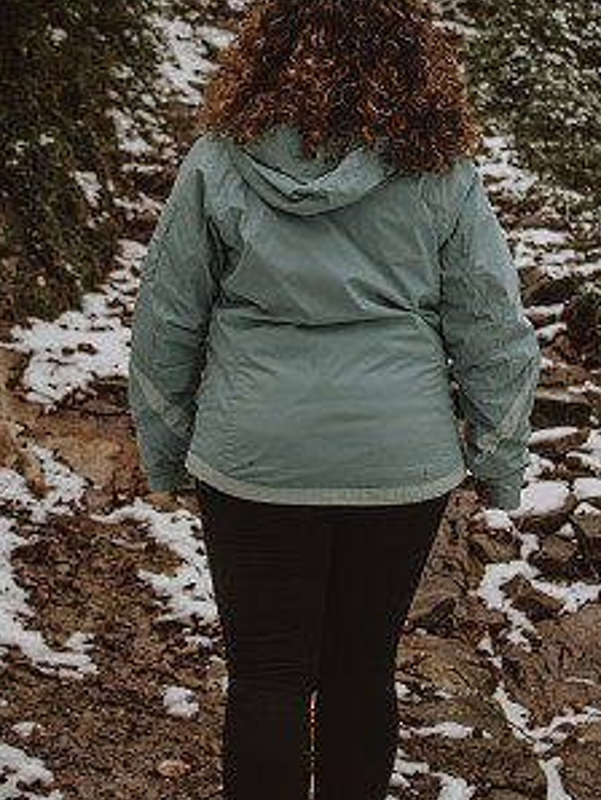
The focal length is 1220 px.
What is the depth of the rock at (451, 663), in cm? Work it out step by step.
Opposite edges: (398, 670), (492, 670)
True span ≈ 31.7 cm
Span in the image = 492 - 398 = 94 px
Depth = focal length × true span / span in the image = 1220 × 31.7 / 94 = 411.4 cm
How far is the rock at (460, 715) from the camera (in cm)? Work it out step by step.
Opposite edges: (400, 724), (508, 724)
True span ≈ 34.4 cm
Span in the image = 508 - 400 = 108 px
Depth = focal length × true span / span in the image = 1220 × 34.4 / 108 = 388.6 cm
